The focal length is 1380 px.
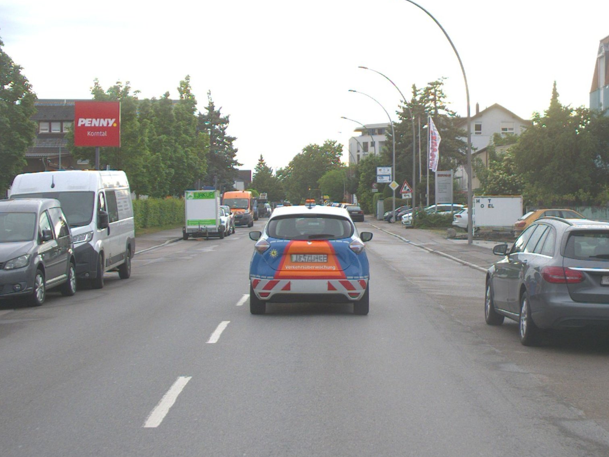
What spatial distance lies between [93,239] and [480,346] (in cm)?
1381

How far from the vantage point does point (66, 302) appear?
23252 millimetres

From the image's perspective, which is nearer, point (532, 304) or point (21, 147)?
point (532, 304)

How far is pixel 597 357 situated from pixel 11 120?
3603 centimetres

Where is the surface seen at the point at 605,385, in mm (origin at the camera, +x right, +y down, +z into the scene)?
(2663, 1384, 12204)

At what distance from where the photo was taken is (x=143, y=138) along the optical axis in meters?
68.7

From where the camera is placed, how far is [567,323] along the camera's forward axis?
48.3 feet

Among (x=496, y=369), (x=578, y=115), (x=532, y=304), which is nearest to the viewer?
(x=496, y=369)

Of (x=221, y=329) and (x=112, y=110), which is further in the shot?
(x=112, y=110)

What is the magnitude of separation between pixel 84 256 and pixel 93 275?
5.03ft

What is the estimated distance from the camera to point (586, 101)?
220 ft

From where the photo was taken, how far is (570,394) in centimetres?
1148

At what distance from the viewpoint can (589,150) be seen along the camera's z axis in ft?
220

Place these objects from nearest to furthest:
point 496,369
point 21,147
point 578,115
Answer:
point 496,369
point 21,147
point 578,115

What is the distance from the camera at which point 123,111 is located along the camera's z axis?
2443 inches

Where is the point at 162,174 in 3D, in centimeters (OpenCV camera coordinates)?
(-781, -296, 7615)

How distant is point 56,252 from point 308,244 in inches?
250

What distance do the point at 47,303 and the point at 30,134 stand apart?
26016 millimetres

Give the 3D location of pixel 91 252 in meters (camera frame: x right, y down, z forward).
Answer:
(-4.20, 0.48, 27.35)

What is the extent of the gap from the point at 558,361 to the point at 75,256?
1259 cm

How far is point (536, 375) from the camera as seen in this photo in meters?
12.7

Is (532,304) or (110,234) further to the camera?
(110,234)

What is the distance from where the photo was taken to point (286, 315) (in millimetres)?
19144
